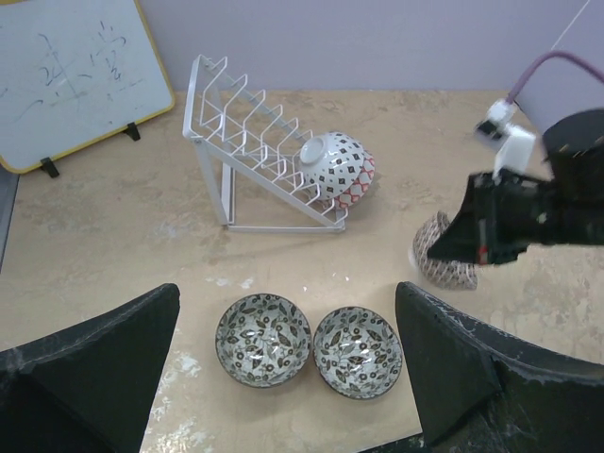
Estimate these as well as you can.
- what is distance of pixel (x=197, y=389) to the camera
Reply in plain English.
- It's roughly 0.456 metres from the lens.
- What is the depth value of pixel (x=135, y=393)? Reply in plain English.
- 0.111 metres.
- How far into the scene is pixel (x=214, y=356), counting from the camera? Reply in plain English.
- That's 0.481 metres.
- Order pixel (x=399, y=377) and pixel (x=571, y=166) by distance to the camera: which is closest? Reply in plain English.
- Pixel (x=571, y=166) is closer.
- Work out how far pixel (x=310, y=149) is from the camera's viewpoint. Reply in plain English.
- Close to 0.567 metres.
- For the log: distance between pixel (x=399, y=377) and pixel (x=205, y=293)? Reply in plain English.
- ~0.298 metres
- how far away is pixel (x=205, y=293) from the camera in this shot
Reply in plain English.
- Roughly 0.525 metres.
